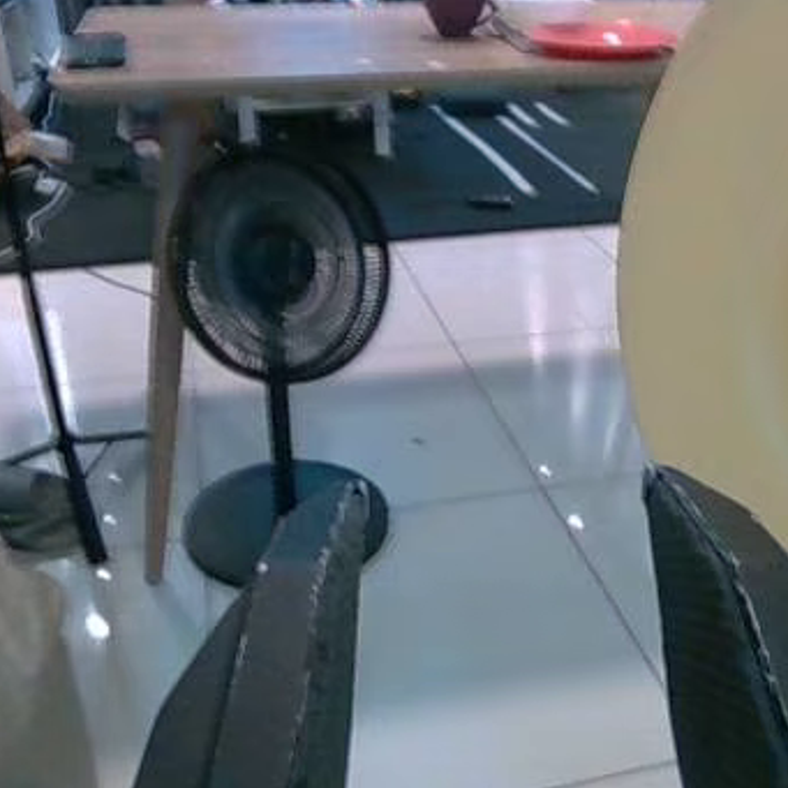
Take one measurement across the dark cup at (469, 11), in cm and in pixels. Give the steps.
Actual size ~ 8.5 cm
Edge pixels: (428, 11), (493, 11)
Size in the image = 493 - 428 = 65 px
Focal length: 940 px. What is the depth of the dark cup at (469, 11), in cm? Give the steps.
Distance = focal length * actual size / size in the image = 940 * 8.5 / 65 = 122.9 cm
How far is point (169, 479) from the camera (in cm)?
123.1
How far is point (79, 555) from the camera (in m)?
1.315
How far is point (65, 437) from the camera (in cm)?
135.2
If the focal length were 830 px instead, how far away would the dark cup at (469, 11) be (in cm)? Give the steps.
Distance = focal length * actual size / size in the image = 830 * 8.5 / 65 = 108.5 cm
